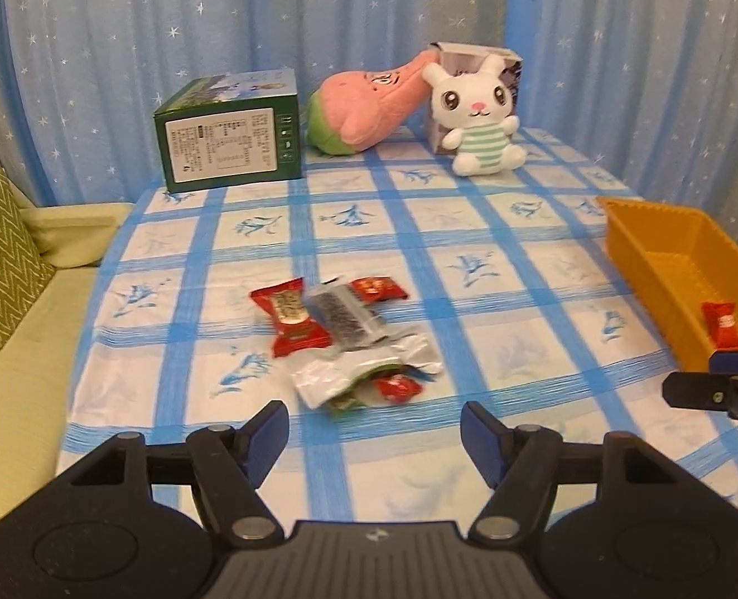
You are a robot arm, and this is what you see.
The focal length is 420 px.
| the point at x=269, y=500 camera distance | 247 millimeters. |
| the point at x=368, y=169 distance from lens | 614 millimeters. |
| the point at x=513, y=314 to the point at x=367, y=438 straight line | 192 millimeters. |
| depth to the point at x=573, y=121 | 820 millimeters. |
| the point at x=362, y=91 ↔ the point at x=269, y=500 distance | 581 millimeters. |
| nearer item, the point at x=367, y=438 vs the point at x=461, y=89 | The point at x=367, y=438. |
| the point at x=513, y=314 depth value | 386 millimeters. |
